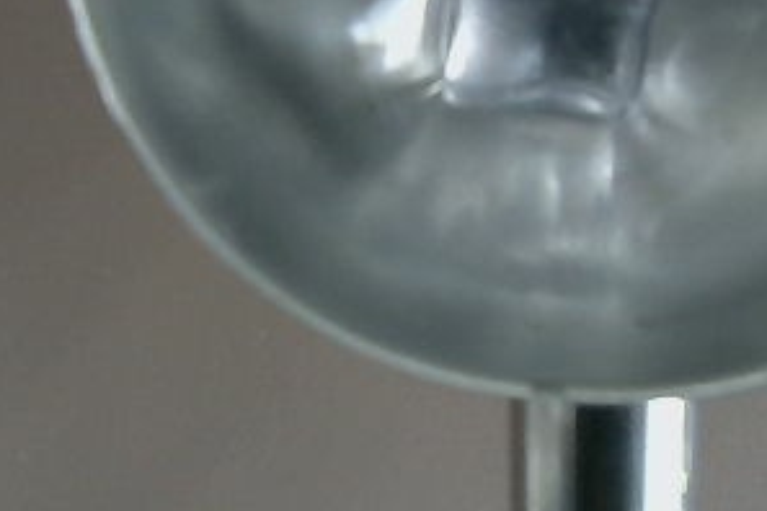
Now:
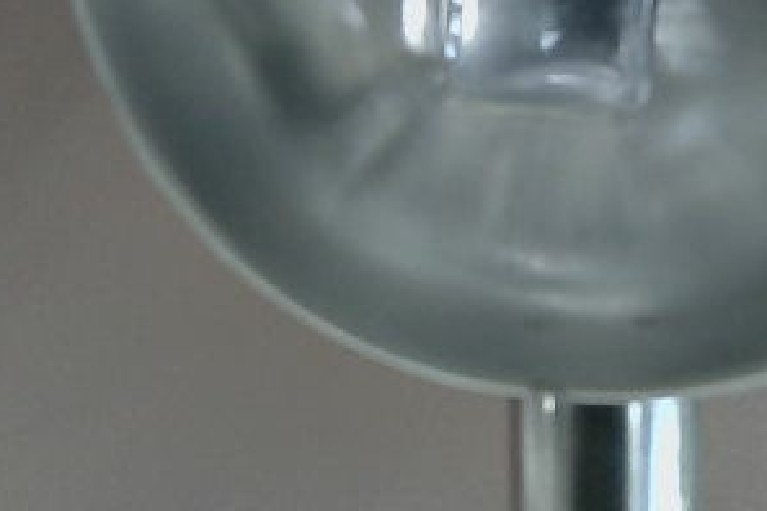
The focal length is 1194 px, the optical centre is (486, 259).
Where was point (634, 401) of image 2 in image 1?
moved
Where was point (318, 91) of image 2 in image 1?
moved
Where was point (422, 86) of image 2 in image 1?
moved
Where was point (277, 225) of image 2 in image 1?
moved
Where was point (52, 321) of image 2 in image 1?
[143, 266]
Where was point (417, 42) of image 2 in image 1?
moved
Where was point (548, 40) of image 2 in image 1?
moved
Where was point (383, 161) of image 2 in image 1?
moved
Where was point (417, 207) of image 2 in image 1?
moved
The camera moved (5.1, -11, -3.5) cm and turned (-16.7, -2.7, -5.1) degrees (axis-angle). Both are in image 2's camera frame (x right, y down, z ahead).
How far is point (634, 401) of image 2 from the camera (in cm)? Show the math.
Same point in image 1: it moved, so can't triangulate
Depth by eye ≈ 10.4 cm
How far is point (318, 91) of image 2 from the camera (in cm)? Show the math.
Same point in image 1: it moved, so can't triangulate
Depth by eye ≈ 13.0 cm
